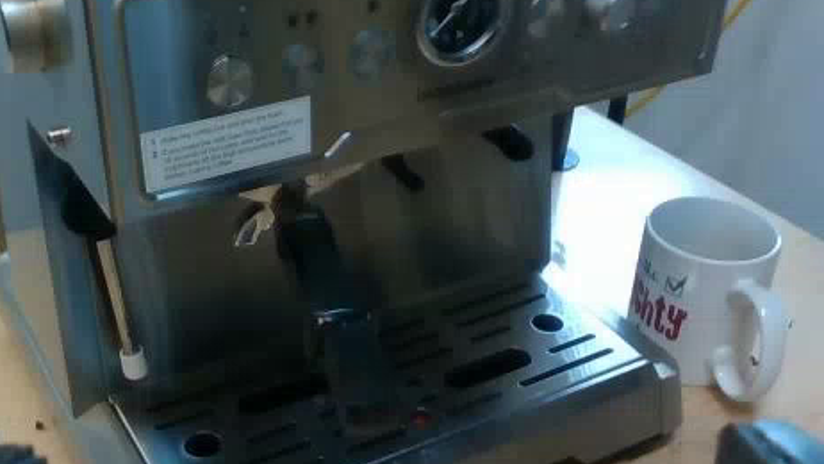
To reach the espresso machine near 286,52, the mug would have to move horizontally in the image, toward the left.
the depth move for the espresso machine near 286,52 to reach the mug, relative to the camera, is farther
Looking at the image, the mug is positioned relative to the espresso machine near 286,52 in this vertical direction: down.
